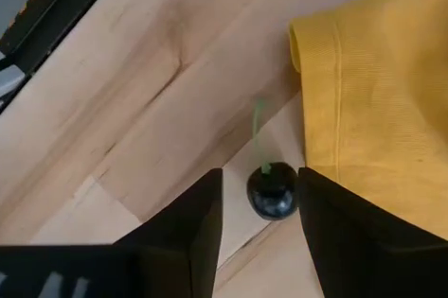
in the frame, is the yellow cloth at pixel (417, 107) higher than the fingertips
Yes.
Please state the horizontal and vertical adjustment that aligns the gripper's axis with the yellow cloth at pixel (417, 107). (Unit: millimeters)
Shift 62 mm to the right and 21 mm up.
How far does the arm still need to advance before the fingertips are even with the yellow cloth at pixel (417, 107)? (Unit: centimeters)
2 cm in the pointing direction.
